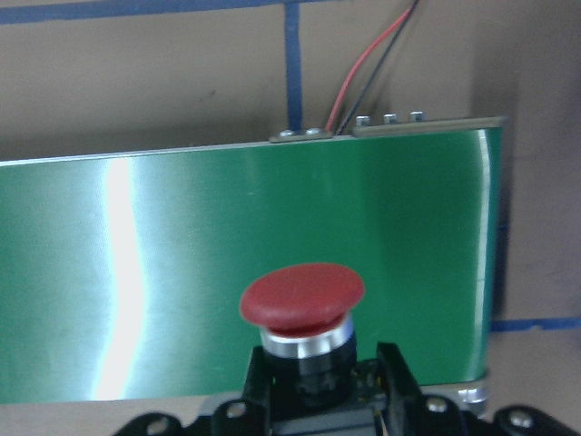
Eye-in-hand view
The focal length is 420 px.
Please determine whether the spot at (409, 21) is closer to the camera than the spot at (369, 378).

no

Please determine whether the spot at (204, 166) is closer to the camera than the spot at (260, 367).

no

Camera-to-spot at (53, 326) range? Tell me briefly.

The spot at (53, 326) sits about 25 centimetres away.

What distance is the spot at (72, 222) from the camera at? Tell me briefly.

Approximately 24 centimetres.

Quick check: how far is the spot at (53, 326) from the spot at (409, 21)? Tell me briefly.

roughly 29 centimetres

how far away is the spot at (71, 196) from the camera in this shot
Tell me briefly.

Around 23 centimetres.

